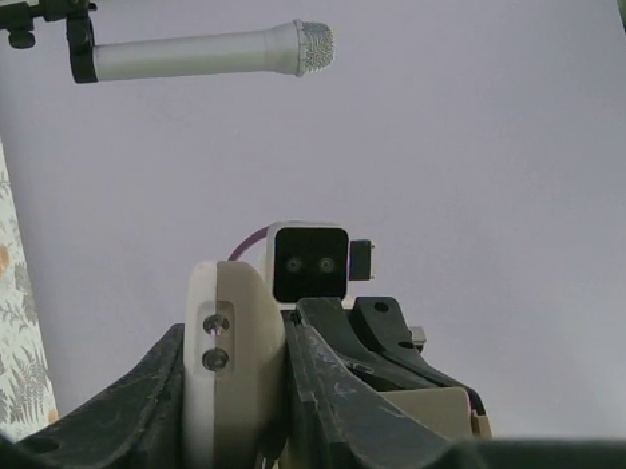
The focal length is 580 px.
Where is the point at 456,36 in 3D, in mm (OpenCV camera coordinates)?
(212, -296, 902)

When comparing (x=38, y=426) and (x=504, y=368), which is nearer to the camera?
(x=38, y=426)

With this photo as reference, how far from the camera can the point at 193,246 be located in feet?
2.722

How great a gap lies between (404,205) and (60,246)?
507mm

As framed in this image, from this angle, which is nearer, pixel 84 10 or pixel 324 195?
pixel 84 10

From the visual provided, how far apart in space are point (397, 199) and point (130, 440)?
0.815m

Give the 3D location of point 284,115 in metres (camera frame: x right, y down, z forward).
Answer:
(-0.045, -0.175, 0.861)

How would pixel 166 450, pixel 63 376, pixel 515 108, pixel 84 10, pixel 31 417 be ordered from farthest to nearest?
1. pixel 515 108
2. pixel 63 376
3. pixel 31 417
4. pixel 84 10
5. pixel 166 450

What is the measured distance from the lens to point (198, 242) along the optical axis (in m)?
0.831

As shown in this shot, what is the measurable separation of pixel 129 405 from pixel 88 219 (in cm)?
78.8

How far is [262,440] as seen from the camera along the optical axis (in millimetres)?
108

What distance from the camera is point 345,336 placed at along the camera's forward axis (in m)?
0.255

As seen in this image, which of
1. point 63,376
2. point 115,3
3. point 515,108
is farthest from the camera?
point 515,108

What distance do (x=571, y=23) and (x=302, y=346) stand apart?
3.137ft

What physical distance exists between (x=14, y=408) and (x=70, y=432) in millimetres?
661

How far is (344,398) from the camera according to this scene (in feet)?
0.309

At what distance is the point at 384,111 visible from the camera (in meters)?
0.879

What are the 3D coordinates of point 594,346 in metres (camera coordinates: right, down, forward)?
(0.414, 0.168, 0.888)

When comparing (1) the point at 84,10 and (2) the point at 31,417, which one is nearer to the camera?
(1) the point at 84,10

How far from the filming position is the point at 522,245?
88.4 cm

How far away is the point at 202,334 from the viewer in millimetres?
113

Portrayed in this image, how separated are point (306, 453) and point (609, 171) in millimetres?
933

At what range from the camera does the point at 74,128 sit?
2.697ft
